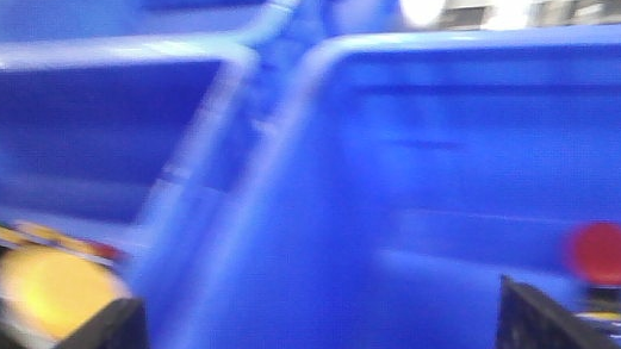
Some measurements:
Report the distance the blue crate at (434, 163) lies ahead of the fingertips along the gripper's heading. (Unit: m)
Around 0.275 metres
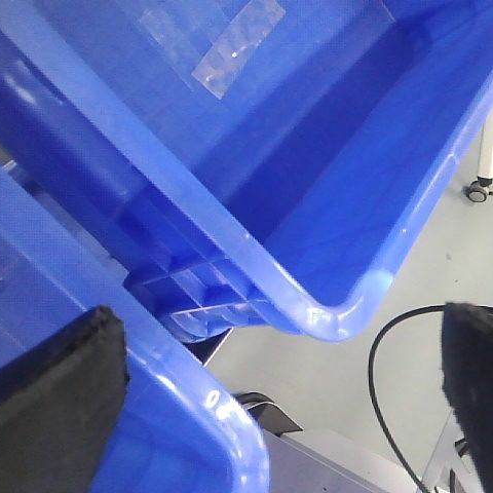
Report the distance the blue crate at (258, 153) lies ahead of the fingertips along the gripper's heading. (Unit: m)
Around 0.317 metres
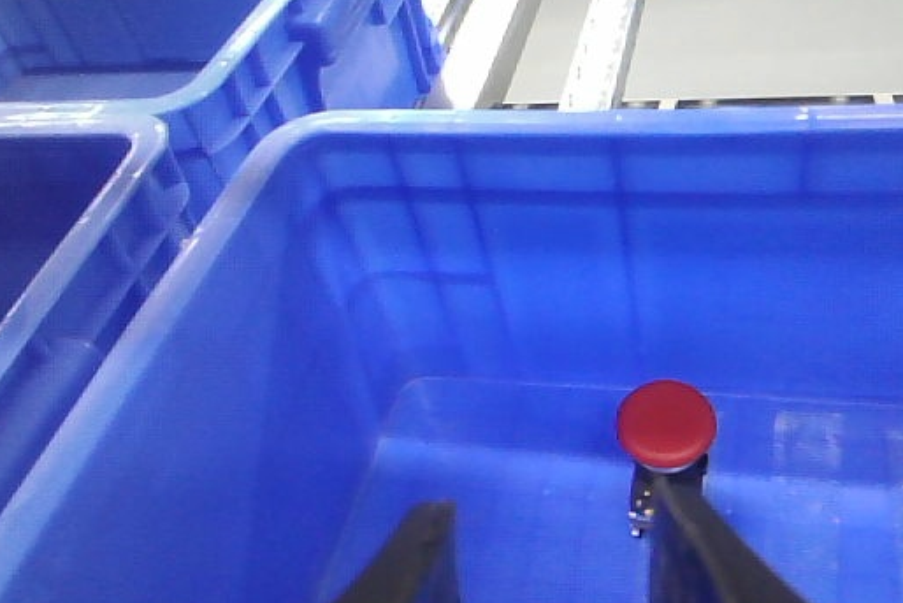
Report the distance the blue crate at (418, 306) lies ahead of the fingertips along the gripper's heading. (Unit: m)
Around 0.284 metres
